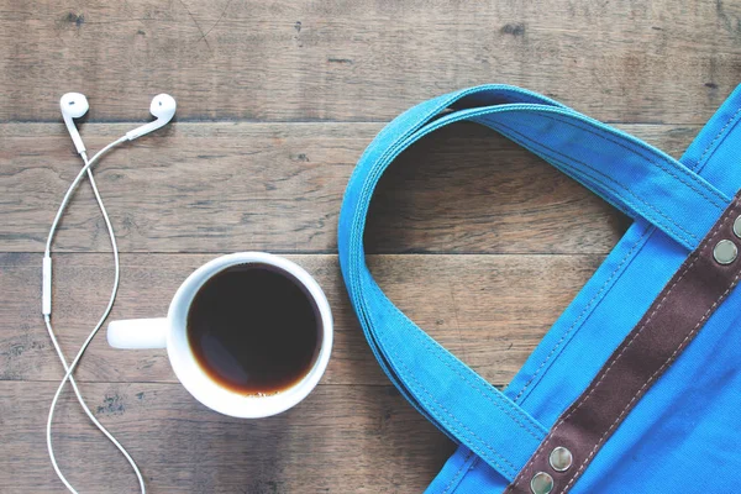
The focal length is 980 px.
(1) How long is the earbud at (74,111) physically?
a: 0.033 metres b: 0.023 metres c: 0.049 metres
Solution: a
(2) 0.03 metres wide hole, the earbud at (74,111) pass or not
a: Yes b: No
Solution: a
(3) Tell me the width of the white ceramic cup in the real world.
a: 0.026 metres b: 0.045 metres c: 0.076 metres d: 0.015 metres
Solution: c
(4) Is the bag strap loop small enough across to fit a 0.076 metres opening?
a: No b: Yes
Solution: a
